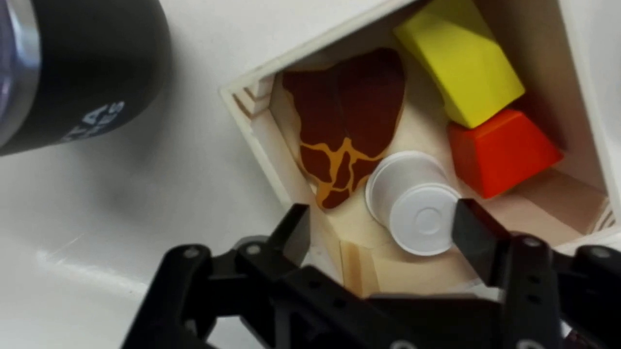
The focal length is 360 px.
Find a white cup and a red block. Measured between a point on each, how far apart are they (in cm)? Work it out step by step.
White cup: pixel (413, 198), depth ≈ 16.3 cm
Red block: pixel (503, 150), depth ≈ 16.0 cm
Difference across the image ≈ 4.5 cm
Depth difference = 16.3 − 16.0 = 0.3 cm
Straight-line distance = √(difference across the image² + depth difference²) = √(4.5² + 0.3²) = 4.5 cm
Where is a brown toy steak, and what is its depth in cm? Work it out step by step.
Pixel: (346, 96)
Opposite edges: (338, 63), (367, 177)
Apparent size = √((367 − 338)² + (177 − 63)²) = 118 px
True size ≈ 6.1 cm
Distance from the camera = focal length × true size ÷ apparent size = 360 × 6.1 ÷ 118 = 18.6 cm
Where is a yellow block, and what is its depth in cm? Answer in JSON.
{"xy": [445, 35], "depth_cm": 14.5}
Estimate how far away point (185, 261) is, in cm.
10.5
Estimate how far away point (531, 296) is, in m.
0.087
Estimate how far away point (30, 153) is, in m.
0.214
